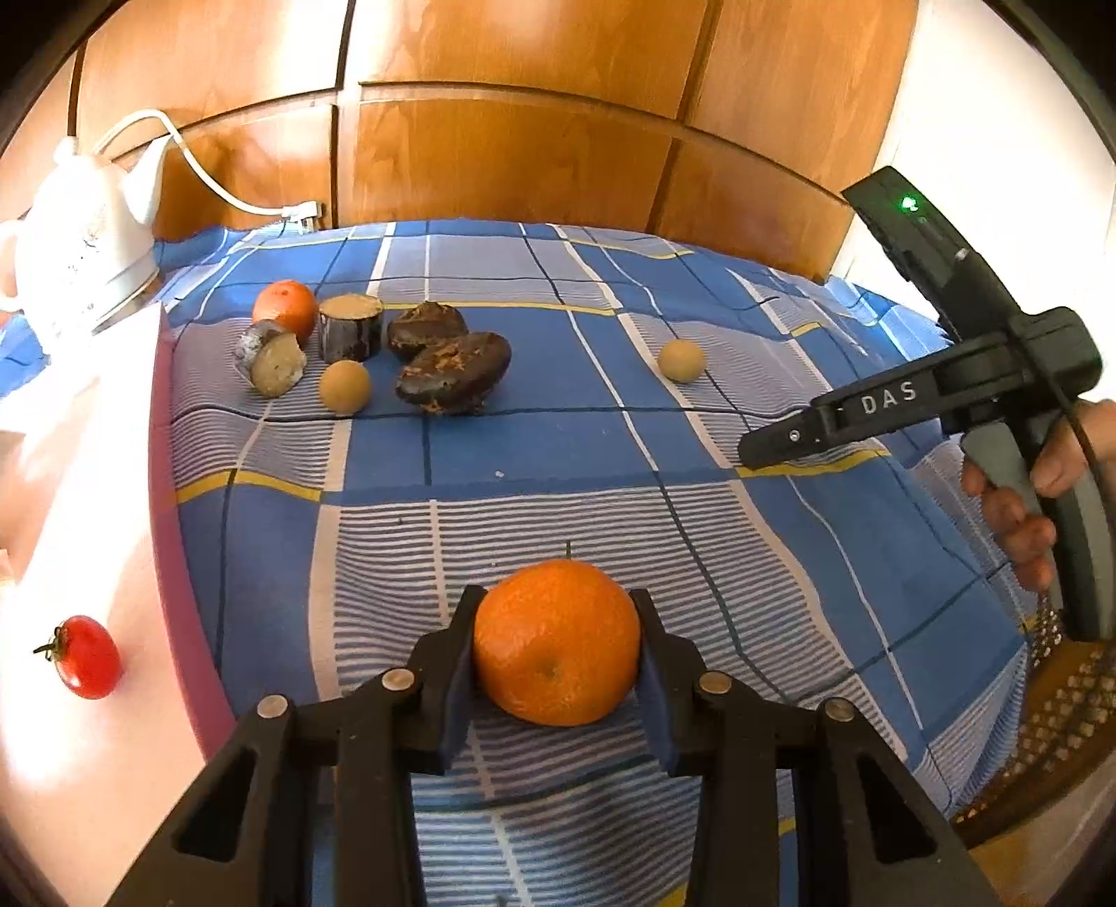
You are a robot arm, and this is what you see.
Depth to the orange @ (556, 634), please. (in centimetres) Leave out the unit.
9.0
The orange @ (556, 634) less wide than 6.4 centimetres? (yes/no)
Yes
